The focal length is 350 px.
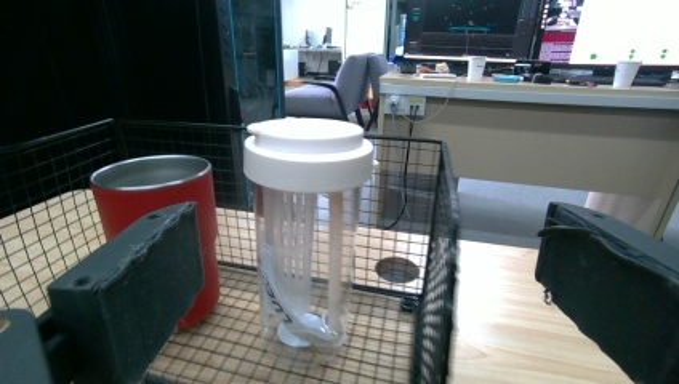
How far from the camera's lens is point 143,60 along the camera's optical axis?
1.319 m

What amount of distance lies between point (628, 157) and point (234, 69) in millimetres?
1640

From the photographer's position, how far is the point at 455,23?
1.712 meters

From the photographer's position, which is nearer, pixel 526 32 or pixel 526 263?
pixel 526 263

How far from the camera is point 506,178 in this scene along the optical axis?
5.039 ft

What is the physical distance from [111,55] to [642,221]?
2270mm

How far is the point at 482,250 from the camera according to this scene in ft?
1.426

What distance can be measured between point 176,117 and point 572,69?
1.796 meters

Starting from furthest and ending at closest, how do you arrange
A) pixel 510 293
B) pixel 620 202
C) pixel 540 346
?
pixel 620 202, pixel 510 293, pixel 540 346

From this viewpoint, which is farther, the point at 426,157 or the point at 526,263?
the point at 426,157

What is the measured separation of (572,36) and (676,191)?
2.626 ft

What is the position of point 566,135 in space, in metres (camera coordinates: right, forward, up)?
(0.926, 1.409, 0.230)

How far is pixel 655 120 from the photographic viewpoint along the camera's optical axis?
1.318 meters

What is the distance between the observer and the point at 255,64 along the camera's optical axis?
168.7 centimetres

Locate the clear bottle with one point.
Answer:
[309,240]

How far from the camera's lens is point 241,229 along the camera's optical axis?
0.472 metres

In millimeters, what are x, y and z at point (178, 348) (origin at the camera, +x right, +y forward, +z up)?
(-133, 288, -130)

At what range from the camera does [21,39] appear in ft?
3.607
